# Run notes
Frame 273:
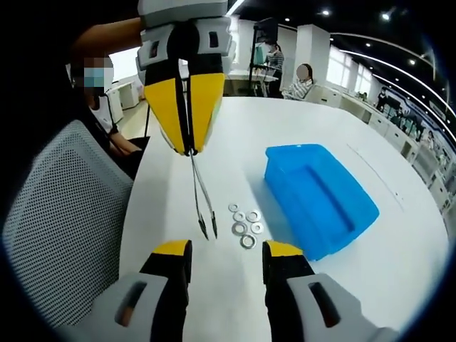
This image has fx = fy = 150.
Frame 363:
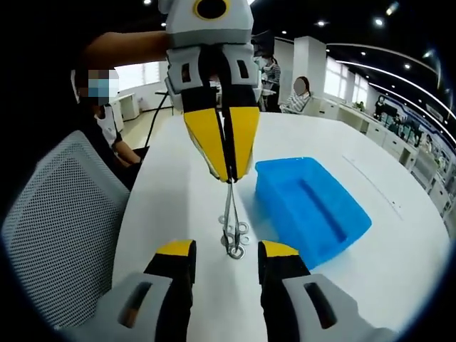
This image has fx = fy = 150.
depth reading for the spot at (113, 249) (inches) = 6
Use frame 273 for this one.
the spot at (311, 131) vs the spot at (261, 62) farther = spot at (261, 62)
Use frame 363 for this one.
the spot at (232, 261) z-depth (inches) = 6
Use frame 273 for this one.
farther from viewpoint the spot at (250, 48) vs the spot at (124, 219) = spot at (250, 48)
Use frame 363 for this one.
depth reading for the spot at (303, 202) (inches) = 9
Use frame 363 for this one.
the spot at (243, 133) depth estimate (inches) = 4
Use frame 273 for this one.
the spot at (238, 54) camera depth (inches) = 120
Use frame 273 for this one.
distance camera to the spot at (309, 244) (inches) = 5
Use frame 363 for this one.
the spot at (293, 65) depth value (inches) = 129
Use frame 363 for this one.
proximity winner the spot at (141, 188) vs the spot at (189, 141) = spot at (141, 188)
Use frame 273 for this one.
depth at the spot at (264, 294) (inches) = 5
